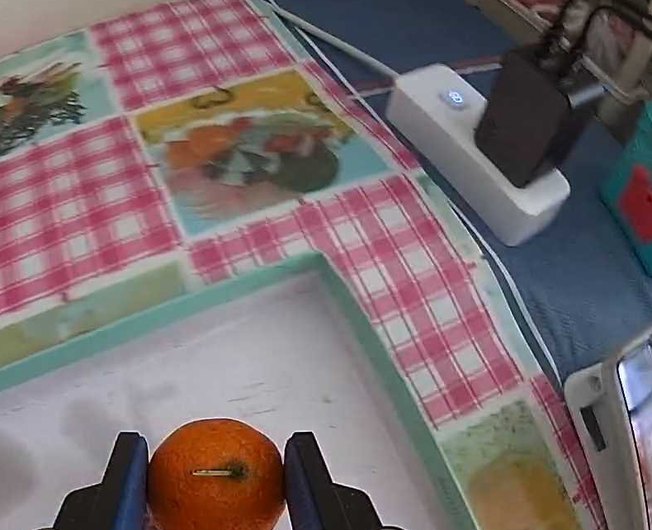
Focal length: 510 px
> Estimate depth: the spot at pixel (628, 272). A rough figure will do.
26 cm
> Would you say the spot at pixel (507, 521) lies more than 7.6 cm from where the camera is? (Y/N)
Y
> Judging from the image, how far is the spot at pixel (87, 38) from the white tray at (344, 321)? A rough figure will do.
29 cm
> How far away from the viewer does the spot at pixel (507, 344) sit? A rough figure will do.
23 cm
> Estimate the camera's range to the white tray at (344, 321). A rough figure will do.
20 cm
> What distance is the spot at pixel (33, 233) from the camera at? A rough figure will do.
22 cm
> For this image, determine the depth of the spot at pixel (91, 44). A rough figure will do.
32 cm
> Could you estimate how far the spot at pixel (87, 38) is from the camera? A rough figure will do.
32 cm
